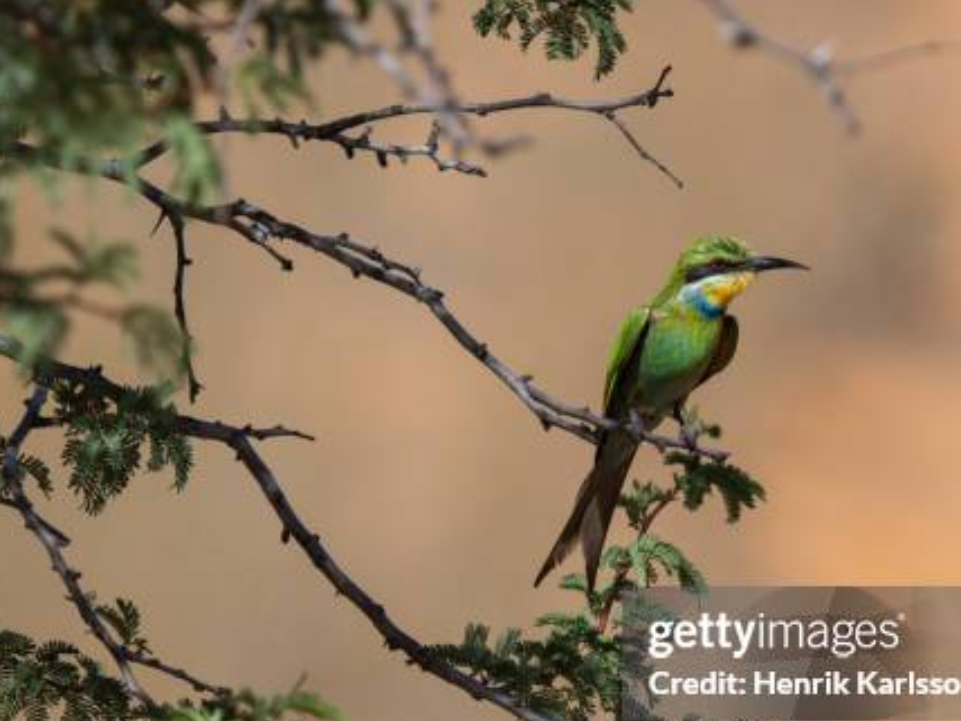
**How far away from the viewer does the twig at column 432, row 147 sit (m)?**
1.27 metres

**Roughly how long would you say the bee-eater bird at column 661, row 376 is (m)?**
0.20 metres

**What is the Euclidean distance between the twig at column 432, row 147 and the bee-eater bird at column 661, row 376 (m)?**
0.33 metres

**how long is the twig at column 432, row 147
(in m)**
0.23 metres

**How far does the camera sit from the bee-eater bird at column 661, row 376 (m)?**
1.56 metres

